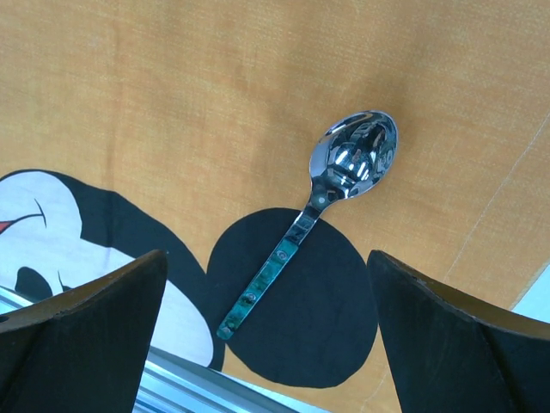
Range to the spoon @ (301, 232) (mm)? 220 mm
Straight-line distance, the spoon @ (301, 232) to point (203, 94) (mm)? 105 mm
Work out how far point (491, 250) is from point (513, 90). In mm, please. 93 mm
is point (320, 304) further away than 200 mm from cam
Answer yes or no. yes
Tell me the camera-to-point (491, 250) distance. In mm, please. 203 mm
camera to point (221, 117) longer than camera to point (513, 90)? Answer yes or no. yes
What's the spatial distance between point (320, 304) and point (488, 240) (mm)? 117 mm
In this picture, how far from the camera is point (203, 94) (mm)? 201 mm
